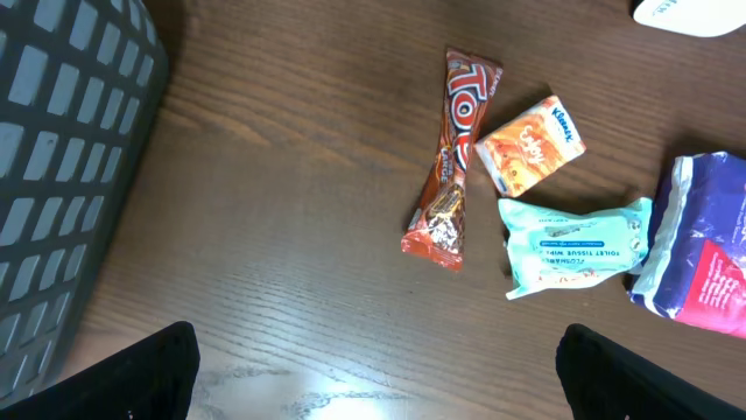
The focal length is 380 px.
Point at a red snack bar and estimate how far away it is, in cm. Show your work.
Pixel: (434, 237)
Edges: (430, 258), (478, 57)
Size in the image = √((478 − 430)² + (258 − 57)²) = 207 px
Real size ≈ 16.8 cm
Depth = focal length × real size / size in the image = 380 × 16.8 / 207 = 30.8 cm
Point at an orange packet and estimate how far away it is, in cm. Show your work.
Pixel: (534, 144)
Edges: (489, 174), (572, 121)
Size in the image = √((572 − 489)² + (174 − 121)²) = 98 px
Real size ≈ 7.6 cm
Depth = focal length × real size / size in the image = 380 × 7.6 / 98 = 29.5 cm
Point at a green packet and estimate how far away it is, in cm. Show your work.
Pixel: (571, 250)
Edges: (507, 249), (647, 249)
Size in the image = 647 − 507 = 140 px
Real size ≈ 10.8 cm
Depth = focal length × real size / size in the image = 380 × 10.8 / 140 = 29.3 cm
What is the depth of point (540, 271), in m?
0.292
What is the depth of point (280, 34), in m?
0.317
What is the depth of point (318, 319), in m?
0.322
